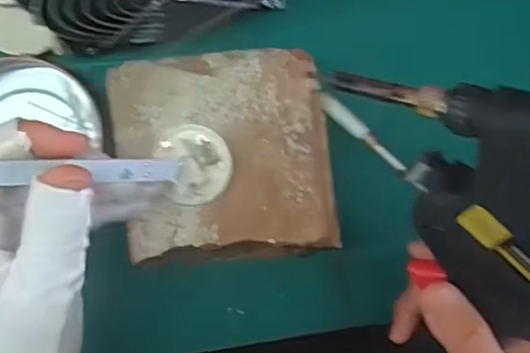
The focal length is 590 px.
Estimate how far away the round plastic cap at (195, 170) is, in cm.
29.0
